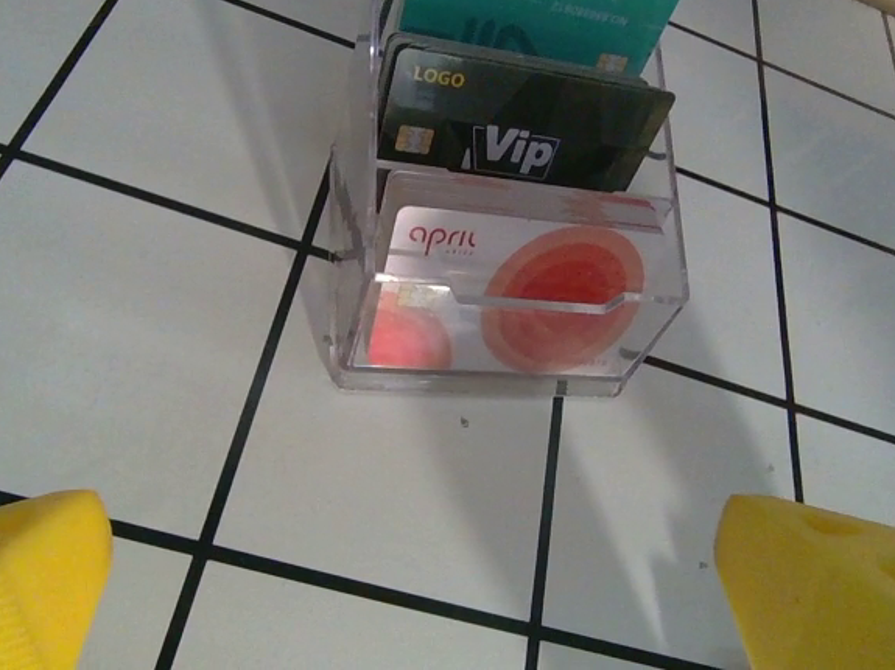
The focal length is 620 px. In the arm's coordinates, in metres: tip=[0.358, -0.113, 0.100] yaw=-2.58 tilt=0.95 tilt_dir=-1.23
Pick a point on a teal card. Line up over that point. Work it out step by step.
Teal card: at (547, 3)
Where the gripper would land: (313, 560)
Gap right in the picture ≈ 0.051 m
Gap up in the picture ≈ 0.158 m
Picture right, in the arm's axes = (cos(yaw), sin(yaw)) = (cos(-2.58), sin(-2.58)) = (-0.846, -0.533)
Picture up, in the arm's axes = (-sin(yaw), cos(yaw)) = (0.533, -0.846)
Move = gap right × picture right + gap up × picture up = 0.051 × (-0.846, -0.533) + 0.158 × (0.533, -0.846) = (0.041, -0.161) m
Target = tip + move = (0.358, -0.113) + (0.041, -0.161) = (0.399, -0.274) m
Length of the move = √(0.041² + (-0.161)²) = 0.166 m
Lined up already (within 0.02 m)? 0.166 ≥ 0.02, so no
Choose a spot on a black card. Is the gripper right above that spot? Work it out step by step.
Black card: at (531, 117)
Where the gripper would land: (313, 560)
Gap right in the picture ≈ 0.050 m
Gap up in the picture ≈ 0.125 m
Picture right, in the arm's axes = (cos(yaw), sin(yaw)) = (cos(-2.58), sin(-2.58)) = (-0.846, -0.533)
Picture up, in the arm's axes = (-sin(yaw), cos(yaw)) = (0.533, -0.846)
Move = gap right × picture right + gap up × picture up = 0.050 × (-0.846, -0.533) + 0.125 × (0.533, -0.846) = (0.024, -0.132) m
Target = tip + move = (0.358, -0.113) + (0.024, -0.132) = (0.382, -0.245) m
Length of the move = √(0.024² + (-0.132)²) = 0.134 m
Lined up (within 0.02 m)? 0.134 ≥ 0.02, so no
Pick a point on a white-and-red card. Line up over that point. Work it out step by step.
White-and-red card: at (531, 289)
Where the gripper would land: (313, 560)
Gap right in the picture ≈ 0.055 m
Gap up in the picture ≈ 0.074 m
Picture right, in the arm's axes = (cos(yaw), sin(yaw)) = (cos(-2.58), sin(-2.58)) = (-0.846, -0.533)
Picture up, in the arm's axes = (-sin(yaw), cos(yaw)) = (0.533, -0.846)
Move = gap right × picture right + gap up × picture up = 0.055 × (-0.846, -0.533) + 0.074 × (0.533, -0.846) = (-0.007, -0.092) m
Target = tip + move = (0.358, -0.113) + (-0.007, -0.092) = (0.351, -0.205) m
Length of the move = √((-0.007)² + (-0.092)²) = 0.092 m
Lined up already (within 0.02 m)? 0.092 ≥ 0.02, so no
